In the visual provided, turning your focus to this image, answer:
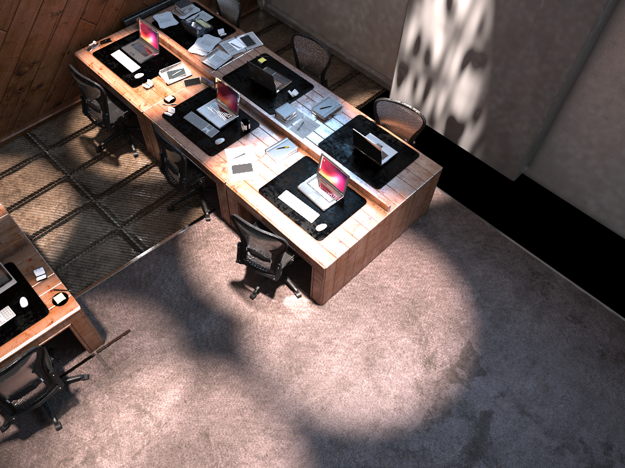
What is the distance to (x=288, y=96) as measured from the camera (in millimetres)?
6040

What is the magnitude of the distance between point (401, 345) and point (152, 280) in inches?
101

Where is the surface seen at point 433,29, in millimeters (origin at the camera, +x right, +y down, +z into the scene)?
(1302, -2201, 5818)

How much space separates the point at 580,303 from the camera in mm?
5518

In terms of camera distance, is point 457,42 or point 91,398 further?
point 457,42

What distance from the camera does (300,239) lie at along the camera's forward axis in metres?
4.96

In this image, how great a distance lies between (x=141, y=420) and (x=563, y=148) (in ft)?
16.7

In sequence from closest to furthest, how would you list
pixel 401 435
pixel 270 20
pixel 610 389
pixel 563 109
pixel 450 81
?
pixel 401 435, pixel 610 389, pixel 563 109, pixel 450 81, pixel 270 20

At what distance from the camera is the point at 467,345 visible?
5.21 metres

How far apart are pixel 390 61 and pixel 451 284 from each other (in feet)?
10.3

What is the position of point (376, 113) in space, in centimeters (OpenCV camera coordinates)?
(69, -129, 577)

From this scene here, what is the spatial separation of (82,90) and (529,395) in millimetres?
5550

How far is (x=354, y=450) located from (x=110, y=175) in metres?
4.04

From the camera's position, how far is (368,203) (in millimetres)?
5226

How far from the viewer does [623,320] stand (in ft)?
17.8

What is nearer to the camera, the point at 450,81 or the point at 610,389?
the point at 610,389

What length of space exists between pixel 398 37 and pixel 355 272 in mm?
3117

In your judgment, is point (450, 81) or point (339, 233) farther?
point (450, 81)

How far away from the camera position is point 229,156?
550cm

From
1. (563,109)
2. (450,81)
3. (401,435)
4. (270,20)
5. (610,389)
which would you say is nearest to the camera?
(401,435)

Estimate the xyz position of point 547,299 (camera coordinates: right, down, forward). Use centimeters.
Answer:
(240, 67, 553)

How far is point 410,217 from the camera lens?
576 cm

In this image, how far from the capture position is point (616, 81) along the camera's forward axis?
5.07 metres
